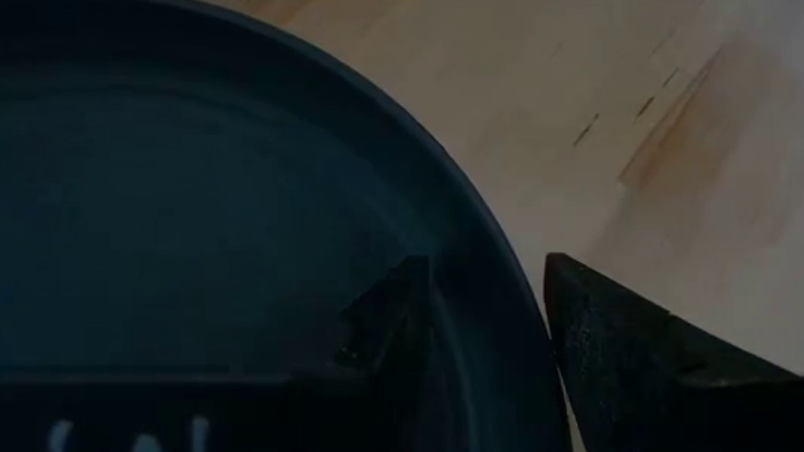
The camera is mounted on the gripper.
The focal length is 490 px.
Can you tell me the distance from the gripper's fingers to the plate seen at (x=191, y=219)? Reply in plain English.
The plate seen at (x=191, y=219) is 77 mm away.
